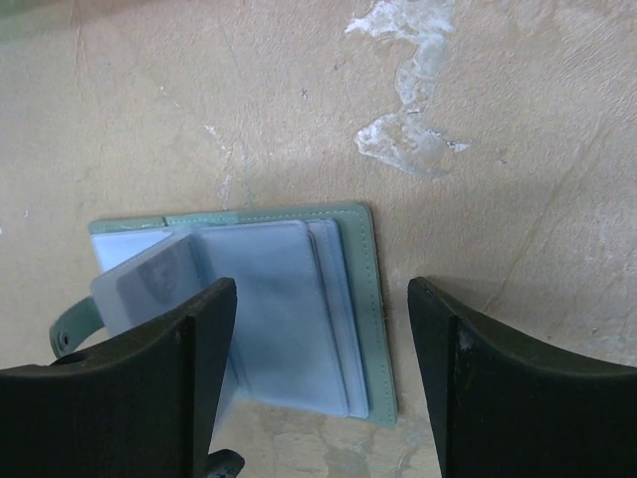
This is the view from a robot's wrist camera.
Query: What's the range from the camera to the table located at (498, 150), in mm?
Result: 124 mm or so.
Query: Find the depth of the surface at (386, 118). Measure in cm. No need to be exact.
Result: 13 cm from the camera.
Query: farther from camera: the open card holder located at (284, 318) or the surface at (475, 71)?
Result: The open card holder located at (284, 318) is the more distant one.
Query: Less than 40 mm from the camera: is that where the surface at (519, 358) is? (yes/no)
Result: No
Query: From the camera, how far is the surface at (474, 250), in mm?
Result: 138 mm from the camera.
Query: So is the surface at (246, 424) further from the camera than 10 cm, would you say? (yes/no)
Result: Yes
